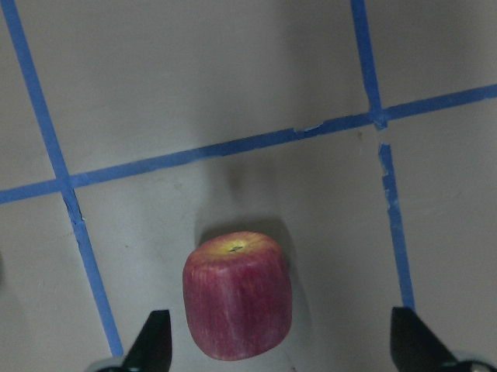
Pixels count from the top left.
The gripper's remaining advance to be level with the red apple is 51 mm.
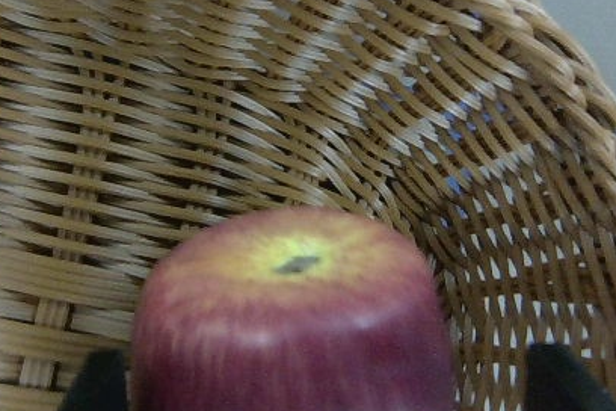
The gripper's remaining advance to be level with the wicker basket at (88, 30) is 54 mm.
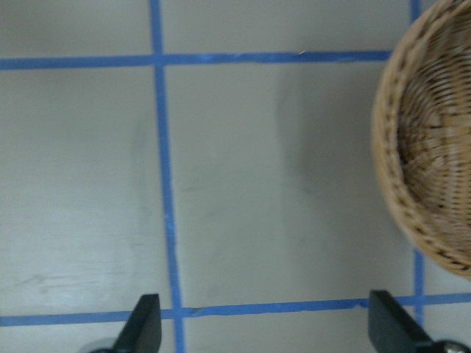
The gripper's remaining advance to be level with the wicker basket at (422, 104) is 163 mm.
